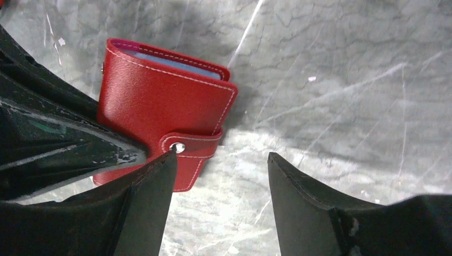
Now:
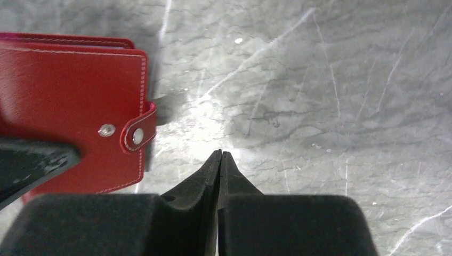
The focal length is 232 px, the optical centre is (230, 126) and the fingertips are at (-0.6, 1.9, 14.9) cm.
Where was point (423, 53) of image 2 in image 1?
out of view
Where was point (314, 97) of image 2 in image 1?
[377, 149]
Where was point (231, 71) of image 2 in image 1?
[296, 106]
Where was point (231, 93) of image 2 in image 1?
[291, 126]
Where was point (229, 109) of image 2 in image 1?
[285, 140]
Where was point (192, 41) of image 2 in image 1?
[263, 68]
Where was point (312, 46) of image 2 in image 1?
[390, 101]
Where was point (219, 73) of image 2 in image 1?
[283, 105]
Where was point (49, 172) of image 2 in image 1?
[119, 163]
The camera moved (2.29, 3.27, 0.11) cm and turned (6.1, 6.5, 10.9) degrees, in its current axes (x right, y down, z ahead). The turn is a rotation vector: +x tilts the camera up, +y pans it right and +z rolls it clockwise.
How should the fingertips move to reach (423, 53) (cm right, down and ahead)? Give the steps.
In image 1: out of view, so can't triangulate
Depth by eye ~ 13.1 cm
Right of the camera ~ 11.1 cm
Down from the camera ~ -4.2 cm
Offset = (right, down, depth) - fingertips = (11.1, -4.2, 13.1) - (-0.6, 1.9, 14.9) = (11.7, -6.1, -1.8) cm
Between the fingers? no
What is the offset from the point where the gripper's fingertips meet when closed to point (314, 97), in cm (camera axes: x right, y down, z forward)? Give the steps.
In image 1: (377, 149)
Lens distortion: small
Without the rotation = (377, 149) rotated by (-6.1, -6.5, -10.9) degrees = (348, 147)
Shift in y = 147 - 97 = 50 px
Pixels from centre = 147 - 126 = 21 px
Depth = (focal length * move down - pixels from centre * move ahead) / shift = (232 * 3.27 - 21 * 0.11) / 50 = (758.64 - 2.31) / 50 = 756.33 / 50 = 15.1 cm
Right of the camera = (x - centre x) * depth / focal length = (314 - 230) * 15.1 / 232 = 5.5 cm
Down from the camera = (y - centre y) * depth / focal length = (97 - 126) * 15.1 / 232 = -1.9 cm
Offset = (right, down, depth) - fingertips = (5.5, -1.9, 15.1) - (-0.6, 1.9, 14.9) = (6.1, -3.8, 0.2) cm
Between the fingers? no
